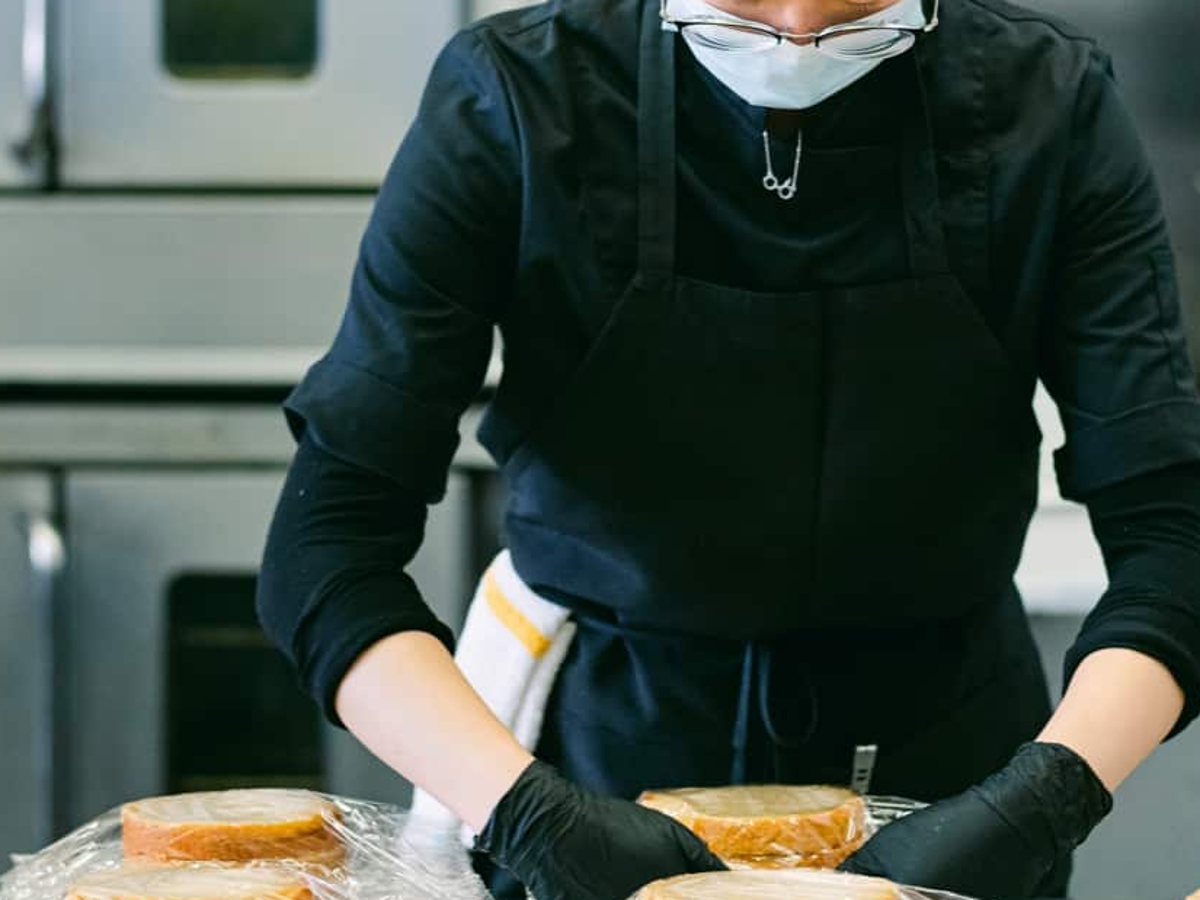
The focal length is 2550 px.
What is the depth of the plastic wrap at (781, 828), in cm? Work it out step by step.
Edges: (640, 805), (925, 805)
Real size ≈ 16.1 cm
Size in the image = 925 − 640 = 285 px
Distance from the camera = focal length × real size / size in the image = 2550 × 16.1 / 285 = 144.1 cm
